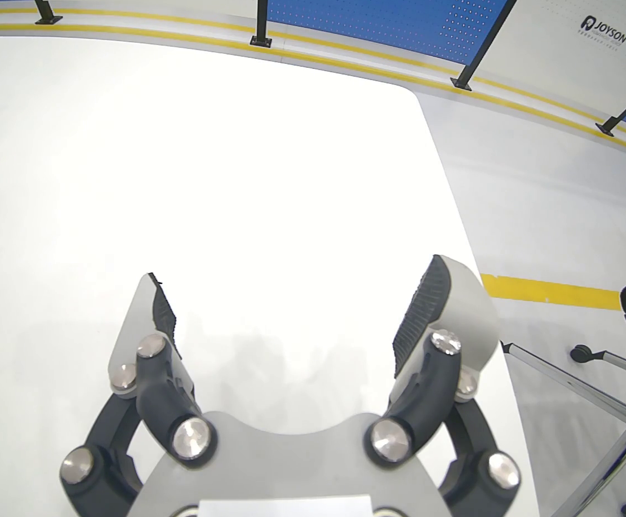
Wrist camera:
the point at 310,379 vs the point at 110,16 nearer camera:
the point at 310,379
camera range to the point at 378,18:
1.59 m
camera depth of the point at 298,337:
0.20 m
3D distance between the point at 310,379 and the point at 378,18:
2.18 m
